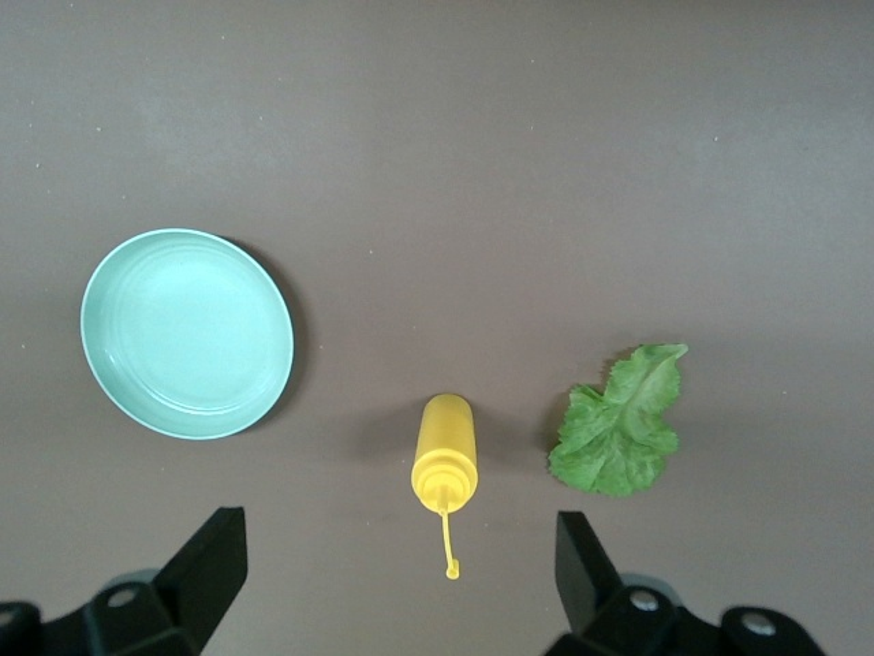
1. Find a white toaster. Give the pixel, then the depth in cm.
I can't see the white toaster here.
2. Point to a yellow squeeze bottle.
x=445, y=451
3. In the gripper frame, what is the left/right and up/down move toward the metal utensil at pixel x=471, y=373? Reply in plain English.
I'd need a view that shows the metal utensil, and this one doesn't.
